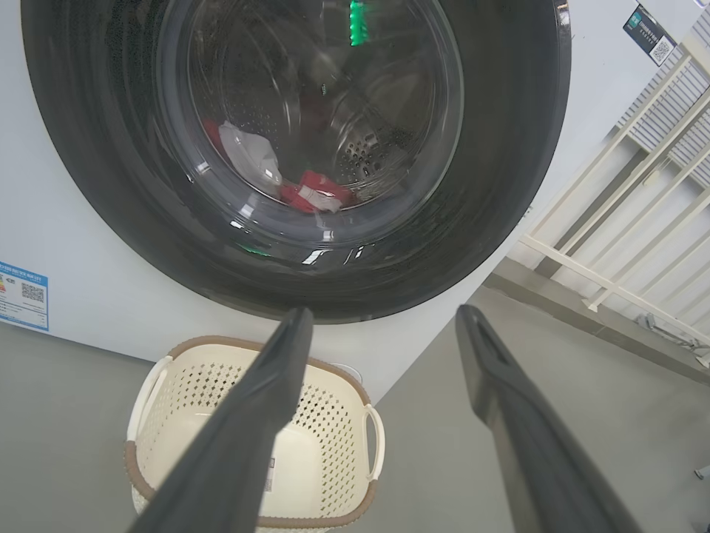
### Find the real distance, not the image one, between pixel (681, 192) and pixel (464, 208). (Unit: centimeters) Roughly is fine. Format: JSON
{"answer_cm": 158}

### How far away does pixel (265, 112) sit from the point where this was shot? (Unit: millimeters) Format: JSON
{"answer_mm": 461}

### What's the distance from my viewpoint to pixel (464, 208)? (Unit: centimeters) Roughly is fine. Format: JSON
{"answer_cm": 38}

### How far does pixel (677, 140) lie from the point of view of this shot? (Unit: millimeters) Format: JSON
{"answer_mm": 1212}

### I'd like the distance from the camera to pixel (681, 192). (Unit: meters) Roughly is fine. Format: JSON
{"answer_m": 1.35}

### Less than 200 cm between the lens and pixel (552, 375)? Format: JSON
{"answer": true}

